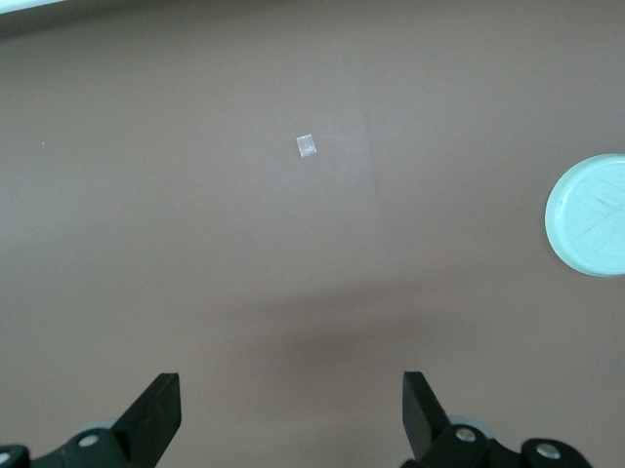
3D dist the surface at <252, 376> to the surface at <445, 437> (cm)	55
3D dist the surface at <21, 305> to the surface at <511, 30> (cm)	88
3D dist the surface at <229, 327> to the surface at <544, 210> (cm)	52
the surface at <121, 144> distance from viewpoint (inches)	23
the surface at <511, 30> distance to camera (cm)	54
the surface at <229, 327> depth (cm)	61
